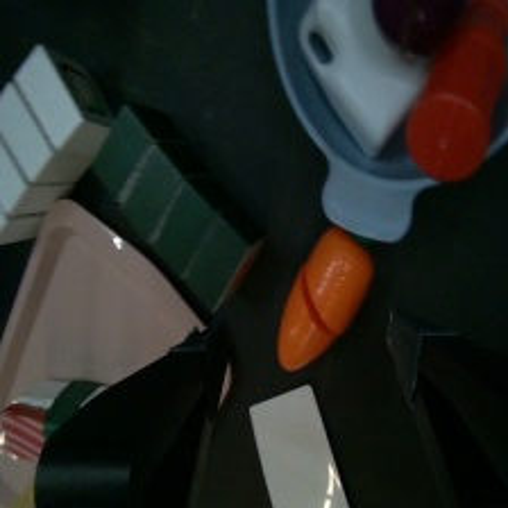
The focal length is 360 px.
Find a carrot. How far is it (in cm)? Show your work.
Location: (323, 302)
Edge pixels: (294, 287), (349, 322)
Size in pixels = √((349 - 294)² + (322 - 287)²) = 65 px
Physical size ≈ 3.4 cm
Distance from the camera = focal length · physical size / size in pixels = 360 · 3.4 / 65 = 18.8 cm
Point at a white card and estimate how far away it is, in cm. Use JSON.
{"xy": [302, 479], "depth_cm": 24.5}
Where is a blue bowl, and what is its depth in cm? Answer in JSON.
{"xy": [391, 171], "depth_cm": 16.8}
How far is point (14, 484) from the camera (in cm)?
27.9
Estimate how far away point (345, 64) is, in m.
0.168
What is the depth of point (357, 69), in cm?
16.7
